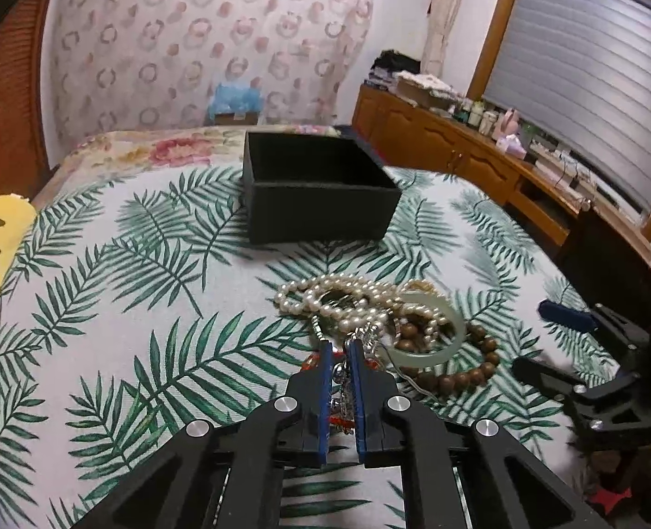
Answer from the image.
Operator: From this vantage point, how far off is the surface at (462, 47)? I need it in cm.
Robot: 146.6
Operator: From this vantage point, how far off is the surface at (156, 100)? I need it in cm.
Robot: 145.4
Operator: From this vantage point, how far off is the surface at (203, 130)? I need it in cm.
Robot: 115.0
Operator: From this vantage point, how far off is the surface at (231, 254)? I need it in cm.
Robot: 22.1
Operator: From this vantage point, how far off is the surface at (433, 187)? I need it in cm.
Robot: 40.2
